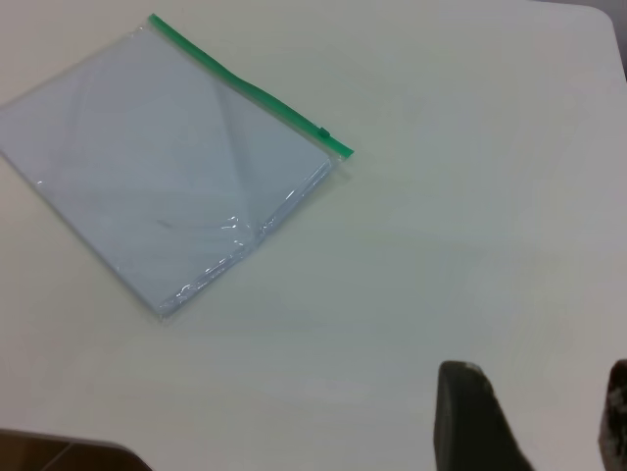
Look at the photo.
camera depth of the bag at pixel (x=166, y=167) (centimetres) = 59
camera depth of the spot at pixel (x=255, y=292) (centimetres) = 52
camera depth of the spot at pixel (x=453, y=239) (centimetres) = 55
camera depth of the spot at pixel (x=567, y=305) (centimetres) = 51
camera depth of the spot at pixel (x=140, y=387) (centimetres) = 48
